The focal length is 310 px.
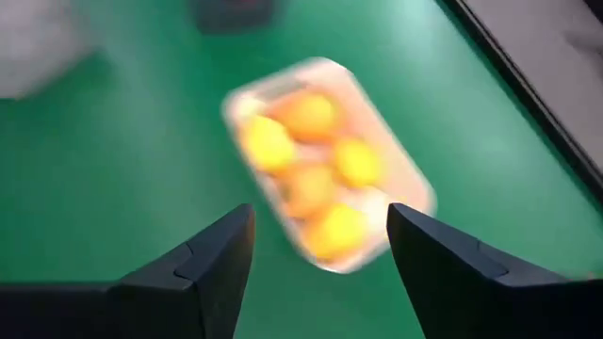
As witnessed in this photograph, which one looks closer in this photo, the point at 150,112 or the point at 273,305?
the point at 273,305

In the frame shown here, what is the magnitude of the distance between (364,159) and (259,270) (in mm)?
167

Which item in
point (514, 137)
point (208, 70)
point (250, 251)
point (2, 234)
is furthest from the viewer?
point (514, 137)

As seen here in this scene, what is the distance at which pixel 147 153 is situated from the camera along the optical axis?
1.143 ft

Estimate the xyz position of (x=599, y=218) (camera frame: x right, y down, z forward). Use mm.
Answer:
(432, 70, 438)

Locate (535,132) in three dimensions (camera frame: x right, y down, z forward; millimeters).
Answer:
(364, -59, 470)

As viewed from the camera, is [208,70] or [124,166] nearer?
[124,166]

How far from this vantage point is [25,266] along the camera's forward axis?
292 mm

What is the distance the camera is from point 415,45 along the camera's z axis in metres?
0.480

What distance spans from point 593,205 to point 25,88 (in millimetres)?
764

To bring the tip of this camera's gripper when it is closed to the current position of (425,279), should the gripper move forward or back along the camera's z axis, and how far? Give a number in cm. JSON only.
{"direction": "back", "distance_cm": 2.4}

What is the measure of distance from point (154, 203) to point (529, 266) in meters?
0.341

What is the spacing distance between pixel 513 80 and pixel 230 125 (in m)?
0.452

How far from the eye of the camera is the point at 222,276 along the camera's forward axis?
0.070 meters

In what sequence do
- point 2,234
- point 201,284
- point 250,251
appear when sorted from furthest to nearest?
point 2,234, point 250,251, point 201,284

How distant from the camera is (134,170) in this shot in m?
0.339

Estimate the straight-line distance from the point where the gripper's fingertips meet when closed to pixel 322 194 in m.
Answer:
0.203

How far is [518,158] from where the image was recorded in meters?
0.446

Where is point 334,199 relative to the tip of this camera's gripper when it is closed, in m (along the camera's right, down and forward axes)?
(0.025, 0.012, 0.220)

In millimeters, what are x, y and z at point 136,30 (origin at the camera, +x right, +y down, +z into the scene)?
(-218, -185, 398)

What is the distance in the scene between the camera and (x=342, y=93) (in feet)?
1.174

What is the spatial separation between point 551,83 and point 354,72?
0.397 m

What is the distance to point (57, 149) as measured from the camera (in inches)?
13.06

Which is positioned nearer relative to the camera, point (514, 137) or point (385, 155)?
point (385, 155)

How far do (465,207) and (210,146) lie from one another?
338 mm

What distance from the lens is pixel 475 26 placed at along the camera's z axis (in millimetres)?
503

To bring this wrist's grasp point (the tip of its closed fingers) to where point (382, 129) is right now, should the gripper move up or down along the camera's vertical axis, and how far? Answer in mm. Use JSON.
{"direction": "up", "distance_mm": 63}
